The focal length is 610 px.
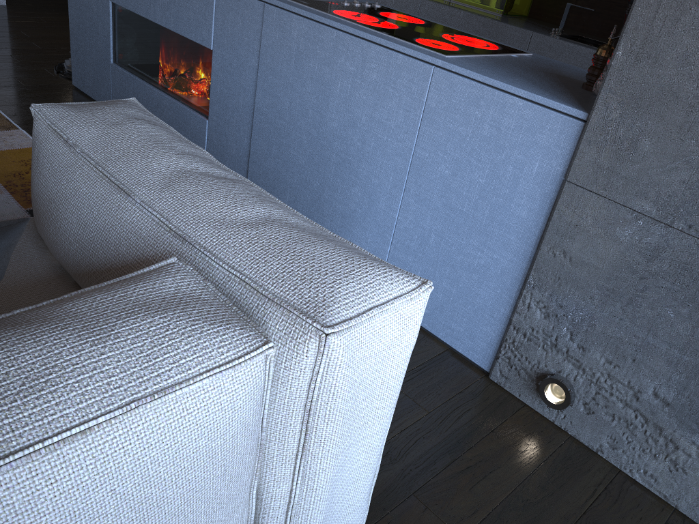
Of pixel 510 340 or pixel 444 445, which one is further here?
pixel 510 340

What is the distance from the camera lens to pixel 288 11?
2.11 metres

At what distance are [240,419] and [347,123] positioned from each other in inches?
55.4

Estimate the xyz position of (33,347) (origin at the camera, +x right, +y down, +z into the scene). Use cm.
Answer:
(-37, 10, 70)

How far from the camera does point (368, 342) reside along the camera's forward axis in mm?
936

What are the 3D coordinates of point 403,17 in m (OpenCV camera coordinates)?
(0.21, -0.95, 2.31)

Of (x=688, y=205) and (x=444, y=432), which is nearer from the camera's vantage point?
(x=688, y=205)

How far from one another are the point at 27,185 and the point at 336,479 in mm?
1945

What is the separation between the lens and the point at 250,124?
2.42 metres

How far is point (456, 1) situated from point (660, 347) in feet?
12.5

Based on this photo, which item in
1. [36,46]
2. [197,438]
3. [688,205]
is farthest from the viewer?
[36,46]

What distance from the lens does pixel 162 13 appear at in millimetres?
2656

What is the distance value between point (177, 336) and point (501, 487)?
106cm

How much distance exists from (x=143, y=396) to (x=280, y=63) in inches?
68.4

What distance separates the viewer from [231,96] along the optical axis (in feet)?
8.08

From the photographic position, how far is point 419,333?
2.02 metres

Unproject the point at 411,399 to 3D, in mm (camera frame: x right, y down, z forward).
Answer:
(179, 383, 1734)

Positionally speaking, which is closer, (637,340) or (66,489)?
(66,489)

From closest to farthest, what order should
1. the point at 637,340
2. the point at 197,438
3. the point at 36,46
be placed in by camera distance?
the point at 197,438
the point at 637,340
the point at 36,46

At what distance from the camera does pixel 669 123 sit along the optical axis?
1.33 metres

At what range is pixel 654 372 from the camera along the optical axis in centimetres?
150

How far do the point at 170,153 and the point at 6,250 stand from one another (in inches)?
18.8

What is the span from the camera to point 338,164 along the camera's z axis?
211 centimetres
